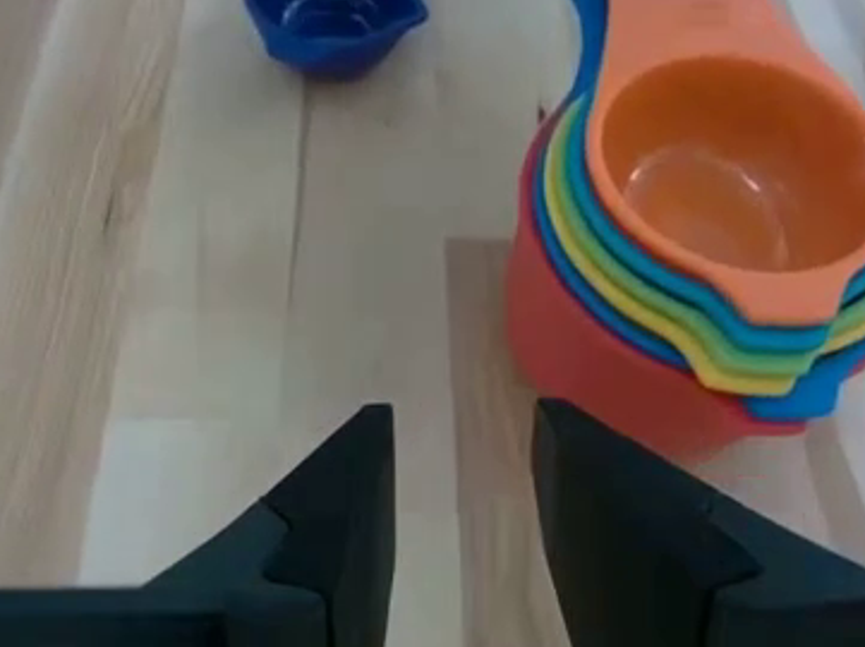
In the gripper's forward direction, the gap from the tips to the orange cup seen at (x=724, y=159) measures 0.08 metres.
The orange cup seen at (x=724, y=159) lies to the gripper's right.
